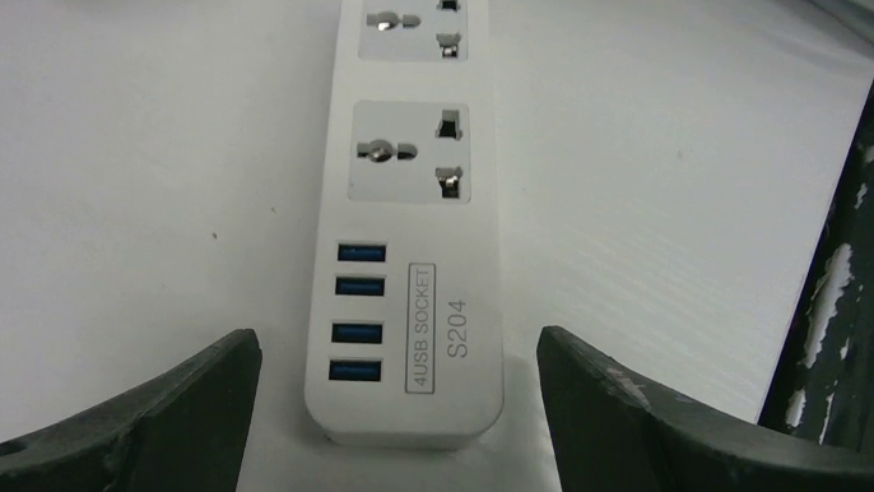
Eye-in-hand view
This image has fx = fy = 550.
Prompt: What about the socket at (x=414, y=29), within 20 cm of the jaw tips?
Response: yes

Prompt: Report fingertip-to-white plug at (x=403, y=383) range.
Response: about 1.8 cm

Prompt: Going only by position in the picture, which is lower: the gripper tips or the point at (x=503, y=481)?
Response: the point at (x=503, y=481)

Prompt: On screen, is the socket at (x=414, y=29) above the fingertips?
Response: yes

